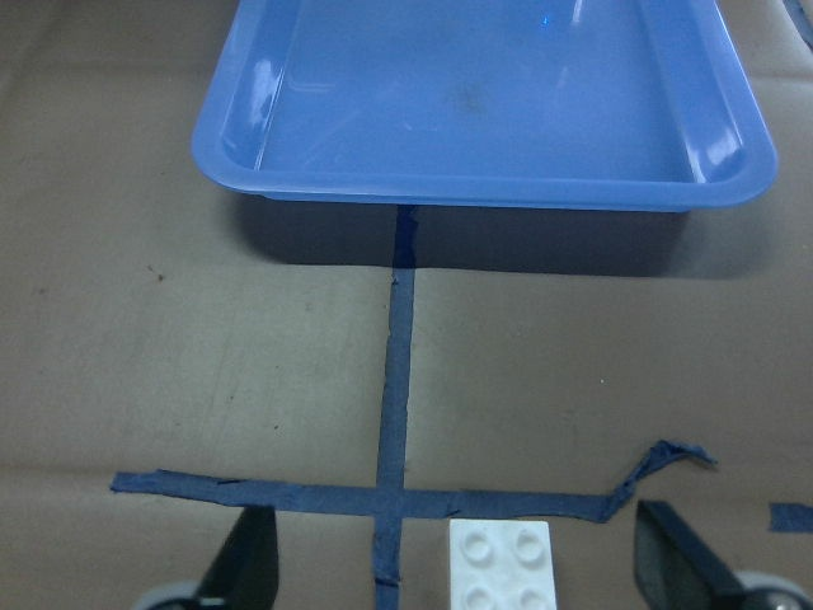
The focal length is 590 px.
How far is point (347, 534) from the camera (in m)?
0.206
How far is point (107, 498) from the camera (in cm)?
21.4
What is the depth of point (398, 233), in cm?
27.8
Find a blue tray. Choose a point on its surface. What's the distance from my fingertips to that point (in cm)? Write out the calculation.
Where the fingertips would meet: pixel (453, 521), depth ≈ 16.0 cm
Blue tray: pixel (588, 104), depth ≈ 32.5 cm
Forward = object depth - fingertip depth = 32.5 - 16.0 = 16.5 cm
Right of the fingertips ≈ 8.6 cm
Down from the fingertips ≈ -16.9 cm
Distance = √(forward² + right² + down²) = √(16.5² + 8.6² + (-16.9)²) = 25.1 cm
